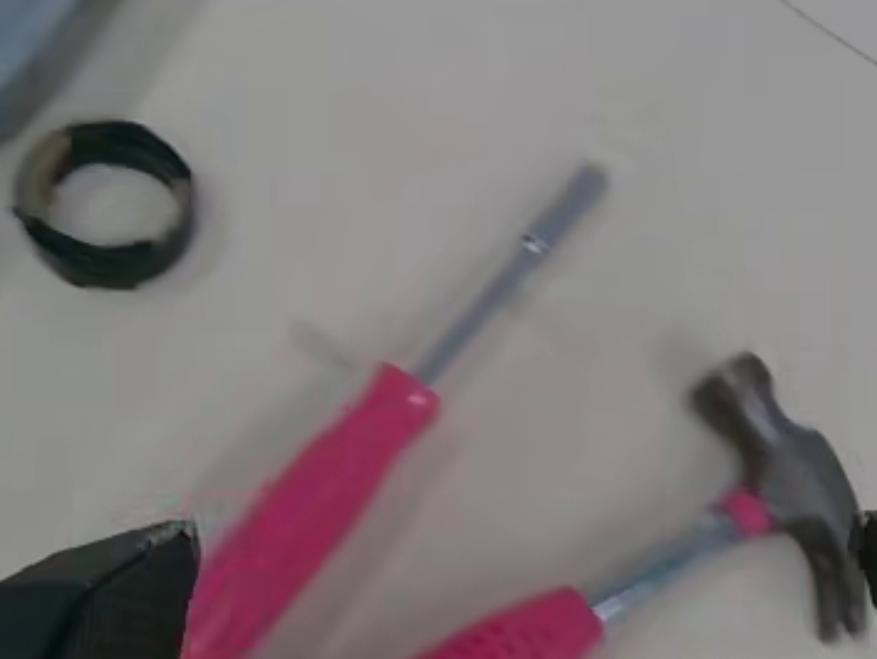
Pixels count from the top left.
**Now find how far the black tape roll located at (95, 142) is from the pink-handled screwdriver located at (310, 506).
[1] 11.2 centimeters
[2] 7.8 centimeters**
1

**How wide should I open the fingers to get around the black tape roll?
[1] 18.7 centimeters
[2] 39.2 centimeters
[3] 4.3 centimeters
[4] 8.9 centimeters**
3

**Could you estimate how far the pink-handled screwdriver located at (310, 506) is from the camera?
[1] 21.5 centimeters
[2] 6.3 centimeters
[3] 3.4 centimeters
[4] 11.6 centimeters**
1

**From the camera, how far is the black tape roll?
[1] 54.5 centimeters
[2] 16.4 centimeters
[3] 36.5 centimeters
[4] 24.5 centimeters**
4

